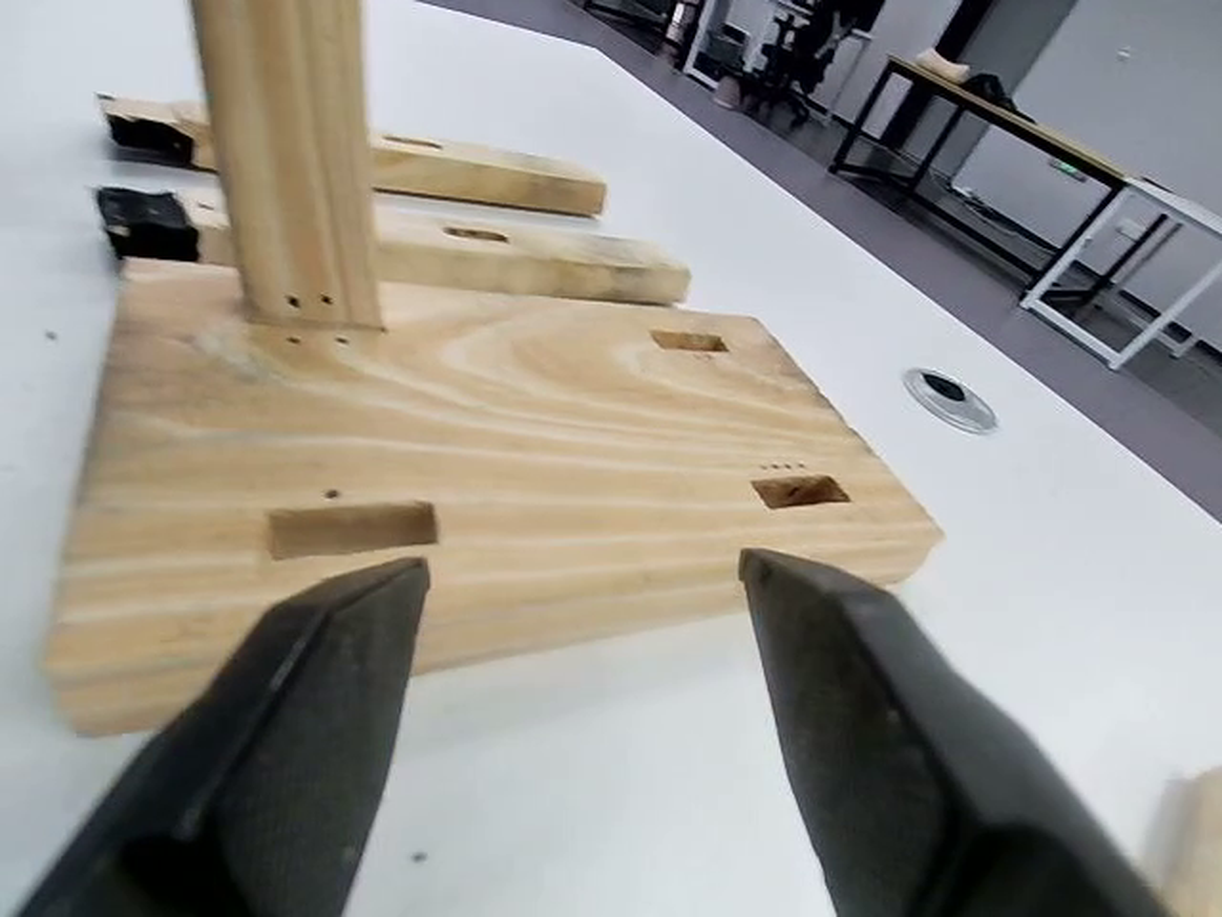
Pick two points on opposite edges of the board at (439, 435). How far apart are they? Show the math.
Actual span ≈ 24.4 cm
Edges: (77, 506), (794, 366)
Span in the image = √((794 - 77)² + (506 - 366)²) = 731 px
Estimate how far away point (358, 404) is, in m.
0.166
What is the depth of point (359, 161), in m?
0.159
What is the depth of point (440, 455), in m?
0.161
